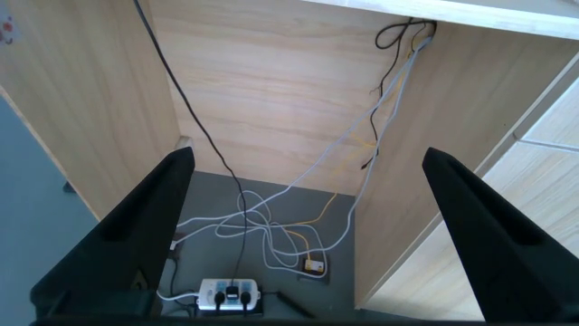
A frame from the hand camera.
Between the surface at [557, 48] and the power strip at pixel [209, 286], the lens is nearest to the surface at [557, 48].
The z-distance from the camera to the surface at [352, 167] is 107.9 cm.
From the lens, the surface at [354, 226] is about 110.7 cm away.
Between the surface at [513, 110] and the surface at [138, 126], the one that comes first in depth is the surface at [513, 110].
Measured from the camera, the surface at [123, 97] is 80.8 cm away.
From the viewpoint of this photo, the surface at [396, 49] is 74.4 cm away.
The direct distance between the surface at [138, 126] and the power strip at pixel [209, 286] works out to 53.6 cm.
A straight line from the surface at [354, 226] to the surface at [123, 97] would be 86.9 cm long.
